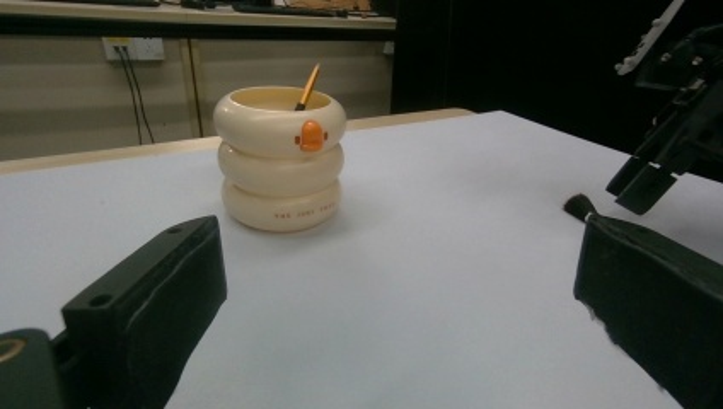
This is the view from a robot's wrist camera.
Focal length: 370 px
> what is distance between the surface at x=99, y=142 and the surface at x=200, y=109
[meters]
approximately 0.364 m
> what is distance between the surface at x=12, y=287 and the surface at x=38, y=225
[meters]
approximately 0.074 m
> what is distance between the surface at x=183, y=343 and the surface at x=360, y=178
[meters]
approximately 0.340 m
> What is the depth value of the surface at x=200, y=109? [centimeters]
approximately 146.0 cm
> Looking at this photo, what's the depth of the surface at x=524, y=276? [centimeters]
approximately 27.9 cm
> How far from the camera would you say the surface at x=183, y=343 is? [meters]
approximately 0.073 m
